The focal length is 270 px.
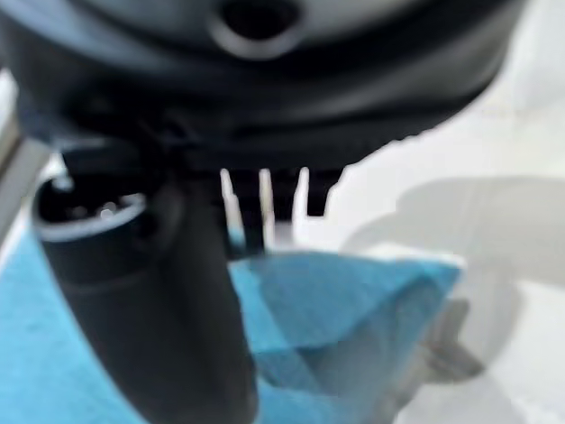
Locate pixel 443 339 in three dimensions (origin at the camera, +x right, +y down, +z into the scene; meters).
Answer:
(0.086, 0.068, 0.145)

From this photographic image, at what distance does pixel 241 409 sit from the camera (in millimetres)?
81

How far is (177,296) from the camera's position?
0.192ft

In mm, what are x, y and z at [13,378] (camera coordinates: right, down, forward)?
(-123, 76, 119)

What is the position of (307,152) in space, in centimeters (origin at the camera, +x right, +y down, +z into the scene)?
(0.6, -1.4, 6.6)

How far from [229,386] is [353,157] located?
0.231 feet

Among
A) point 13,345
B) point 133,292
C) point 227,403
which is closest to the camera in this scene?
point 133,292

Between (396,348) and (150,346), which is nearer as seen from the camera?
(150,346)

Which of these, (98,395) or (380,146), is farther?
(98,395)

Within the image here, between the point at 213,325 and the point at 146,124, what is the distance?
0.158ft

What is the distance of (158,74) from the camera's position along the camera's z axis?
4.7 centimetres

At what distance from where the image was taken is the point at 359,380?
125 millimetres

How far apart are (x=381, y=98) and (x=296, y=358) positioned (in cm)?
11.4

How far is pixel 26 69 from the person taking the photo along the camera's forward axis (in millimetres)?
46

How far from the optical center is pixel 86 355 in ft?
0.43

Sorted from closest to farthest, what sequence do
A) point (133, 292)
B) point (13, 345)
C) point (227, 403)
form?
point (133, 292)
point (227, 403)
point (13, 345)

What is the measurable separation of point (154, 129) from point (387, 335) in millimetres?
130

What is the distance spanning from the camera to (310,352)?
12.5 cm

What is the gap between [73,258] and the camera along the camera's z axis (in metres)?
0.05

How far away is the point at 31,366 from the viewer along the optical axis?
119 mm

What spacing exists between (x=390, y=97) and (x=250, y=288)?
10.4 cm

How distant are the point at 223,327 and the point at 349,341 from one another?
0.261 ft
